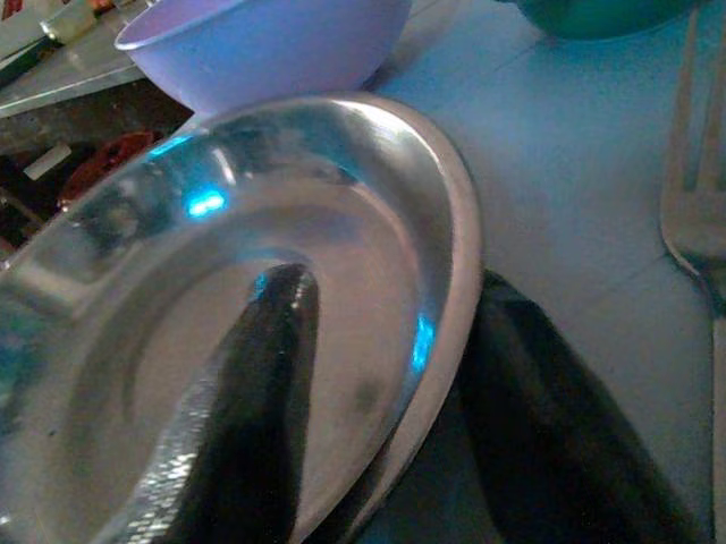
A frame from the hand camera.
The photo places the spot at pixel (353, 35) at a depth of 192 mm.
The spot at pixel (184, 251) has a depth from the camera of 190 mm.
The camera sees the spot at pixel (604, 400) at a depth of 68 mm.
